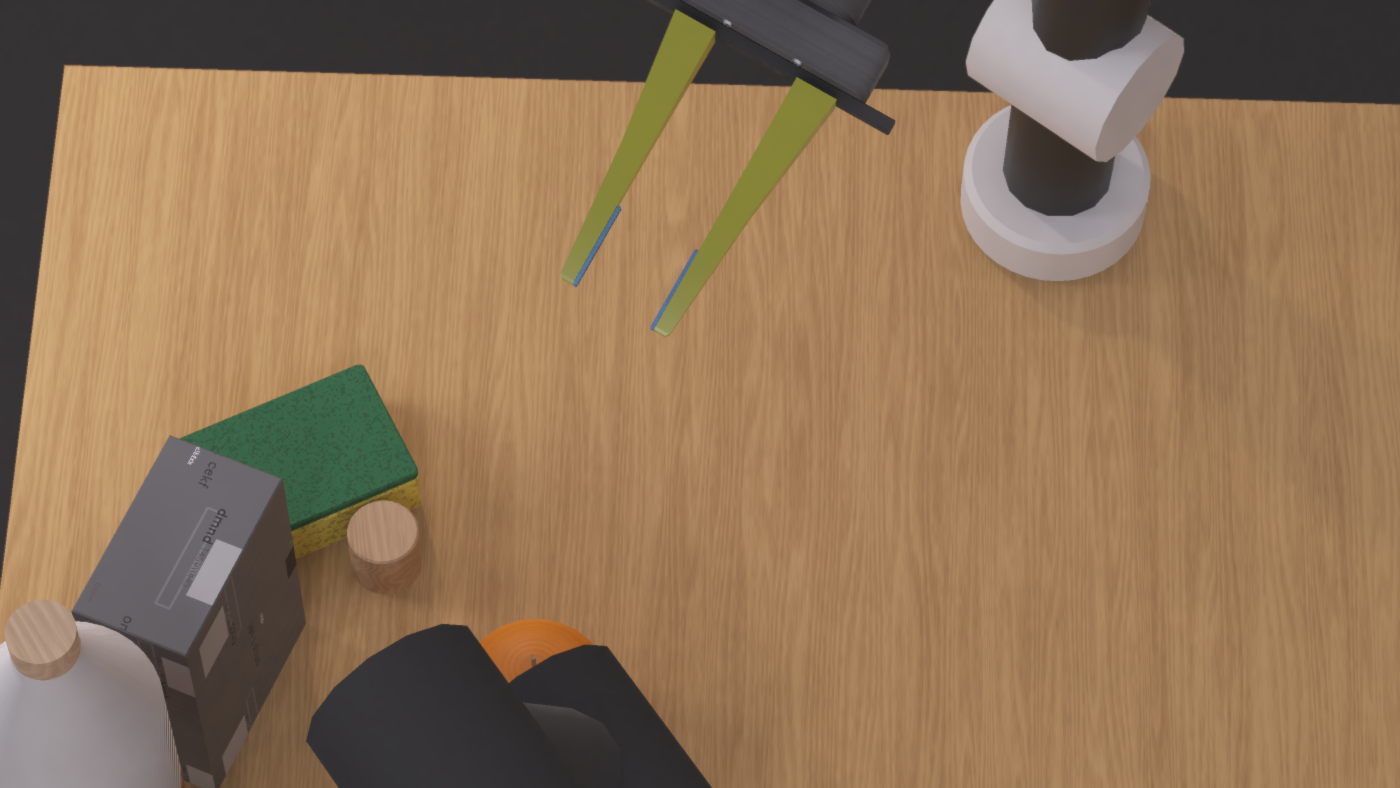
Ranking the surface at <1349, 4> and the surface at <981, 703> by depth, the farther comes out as the surface at <1349, 4>.
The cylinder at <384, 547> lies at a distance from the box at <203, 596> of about 0.17 m.
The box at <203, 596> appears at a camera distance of 1.98 m.
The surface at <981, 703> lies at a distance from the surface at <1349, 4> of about 1.16 m.
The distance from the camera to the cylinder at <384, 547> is 2.12 m.
